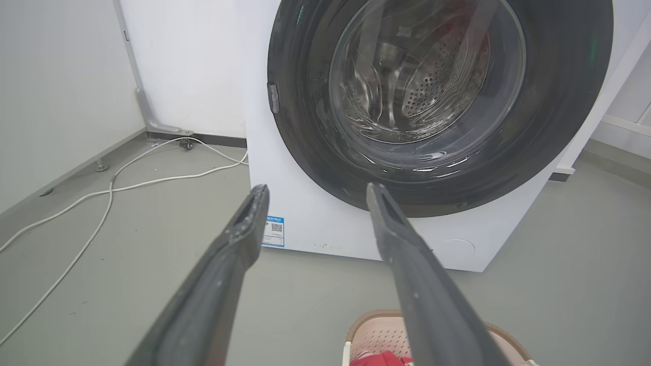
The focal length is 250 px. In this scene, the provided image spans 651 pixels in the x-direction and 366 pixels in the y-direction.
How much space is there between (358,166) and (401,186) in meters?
0.09

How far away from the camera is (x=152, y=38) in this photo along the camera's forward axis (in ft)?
3.08

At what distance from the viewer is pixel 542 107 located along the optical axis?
1.221ft

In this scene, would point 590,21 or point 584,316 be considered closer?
point 590,21

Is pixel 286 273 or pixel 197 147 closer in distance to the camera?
pixel 286 273

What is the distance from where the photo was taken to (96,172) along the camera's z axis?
0.98 meters

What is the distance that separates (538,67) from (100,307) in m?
0.97

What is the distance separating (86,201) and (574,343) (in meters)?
1.47

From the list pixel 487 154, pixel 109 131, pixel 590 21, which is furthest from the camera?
pixel 109 131

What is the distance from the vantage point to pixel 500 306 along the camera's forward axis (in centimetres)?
60.6

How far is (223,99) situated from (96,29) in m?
0.47

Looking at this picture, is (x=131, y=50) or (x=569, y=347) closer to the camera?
(x=569, y=347)

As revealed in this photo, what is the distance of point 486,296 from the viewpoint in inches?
24.77

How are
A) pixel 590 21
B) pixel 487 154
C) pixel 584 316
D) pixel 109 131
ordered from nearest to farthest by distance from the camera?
1. pixel 590 21
2. pixel 487 154
3. pixel 584 316
4. pixel 109 131

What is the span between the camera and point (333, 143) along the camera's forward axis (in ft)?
1.51

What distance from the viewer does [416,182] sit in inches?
18.71

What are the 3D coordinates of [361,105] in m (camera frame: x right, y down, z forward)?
(0.071, -0.136, 0.484)

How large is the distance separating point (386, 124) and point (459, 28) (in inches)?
7.77

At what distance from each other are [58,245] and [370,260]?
0.89 metres

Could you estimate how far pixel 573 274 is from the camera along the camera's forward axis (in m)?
0.70

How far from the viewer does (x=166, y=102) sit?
110.5 cm

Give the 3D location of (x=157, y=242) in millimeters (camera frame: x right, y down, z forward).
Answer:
(-487, 194, 713)

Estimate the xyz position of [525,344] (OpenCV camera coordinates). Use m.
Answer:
(0.449, 0.378, 0.528)
